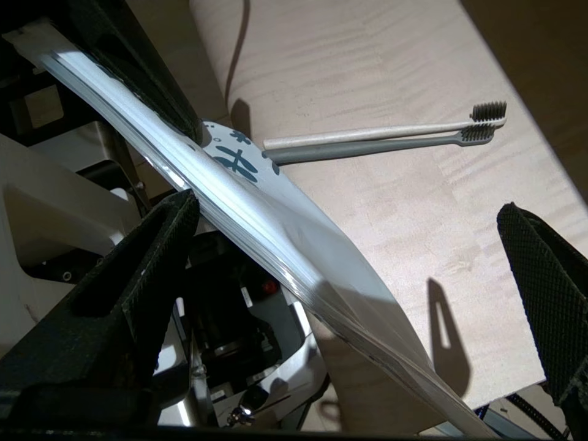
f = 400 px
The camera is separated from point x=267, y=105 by 0.323 m.
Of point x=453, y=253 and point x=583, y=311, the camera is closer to point x=583, y=311.
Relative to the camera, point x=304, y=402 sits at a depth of 0.763 m.
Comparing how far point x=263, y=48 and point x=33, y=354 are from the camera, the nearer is point x=33, y=354.
